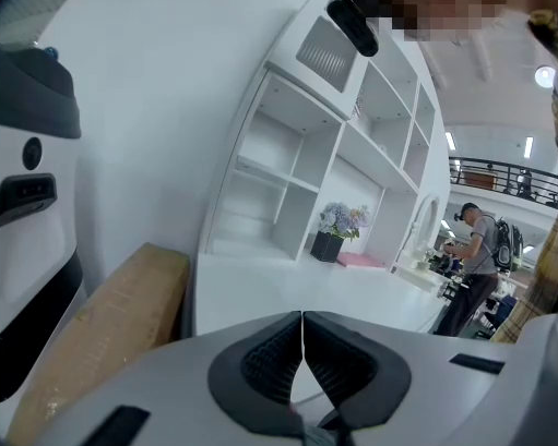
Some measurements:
Query: Which sits closer to the camera, the spot at pixel x=270, y=217 or the spot at pixel x=435, y=192, in this frame?
Result: Weighing the spot at pixel x=270, y=217 against the spot at pixel x=435, y=192 for camera distance, the nearer is the spot at pixel x=270, y=217.
Query: Of the two, the spot at pixel x=248, y=243 and the spot at pixel x=415, y=148, which one is farther back?
Result: Of the spot at pixel x=248, y=243 and the spot at pixel x=415, y=148, the camera is farther from the spot at pixel x=415, y=148.
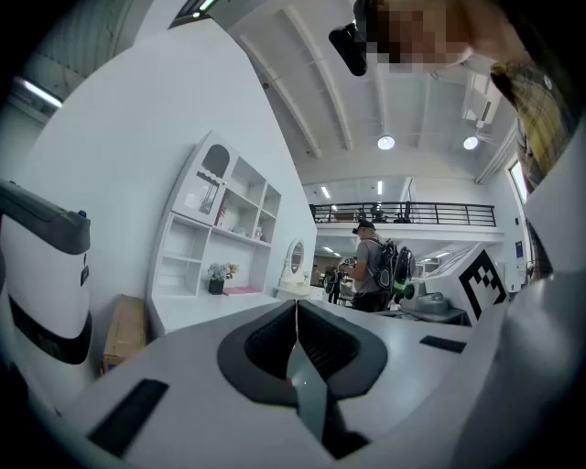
Query: Which sits closer to the camera, the spot at pixel x=306, y=249 or the spot at pixel x=405, y=227, in this frame?
Result: Weighing the spot at pixel x=306, y=249 against the spot at pixel x=405, y=227 for camera distance, the nearer is the spot at pixel x=306, y=249.
Query: Of the two, the spot at pixel x=227, y=133 and the spot at pixel x=386, y=155, which one is farther back?
Result: Of the spot at pixel x=227, y=133 and the spot at pixel x=386, y=155, the camera is farther from the spot at pixel x=386, y=155.
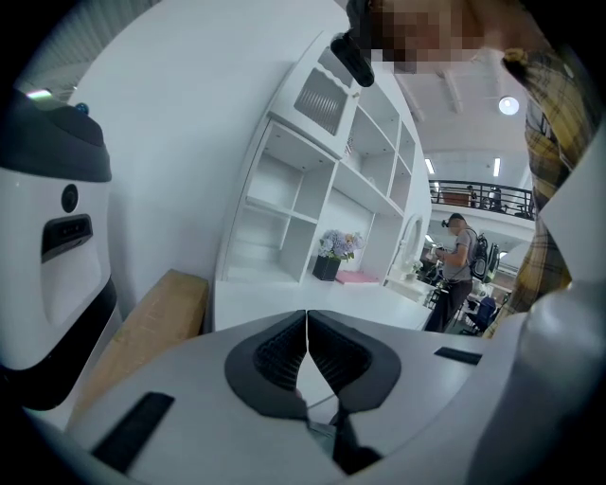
Query: Which sits closer to the camera, the spot at pixel x=222, y=262 or the spot at pixel x=366, y=152, in this frame?
Result: Weighing the spot at pixel x=222, y=262 against the spot at pixel x=366, y=152 for camera distance, the nearer is the spot at pixel x=222, y=262.
Query: Of the two, the spot at pixel x=410, y=201 and the spot at pixel x=200, y=179, which one is farther back?
Result: Of the spot at pixel x=410, y=201 and the spot at pixel x=200, y=179, the camera is farther from the spot at pixel x=410, y=201.
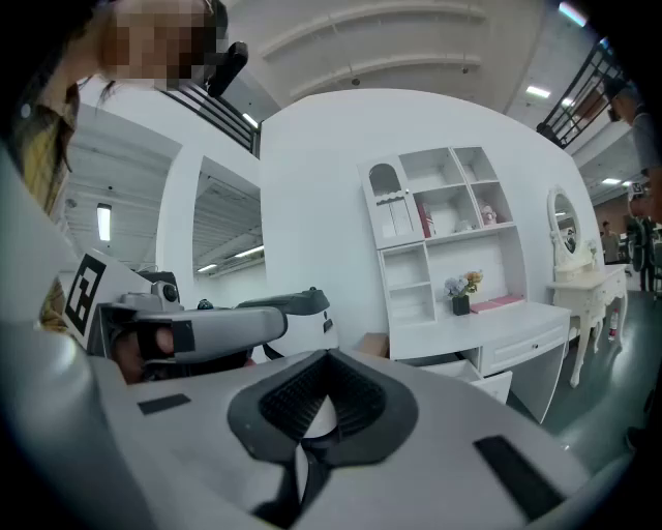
Query: Which sits closer to the camera, the spot at pixel x=229, y=343 or the spot at pixel x=386, y=142, in this frame?
Result: Weighing the spot at pixel x=229, y=343 against the spot at pixel x=386, y=142 for camera distance, the nearer is the spot at pixel x=229, y=343.
Query: Of the two, the spot at pixel x=383, y=236 and the spot at pixel x=308, y=164, which one is farther back?
Result: Of the spot at pixel x=383, y=236 and the spot at pixel x=308, y=164, the camera is farther from the spot at pixel x=308, y=164.
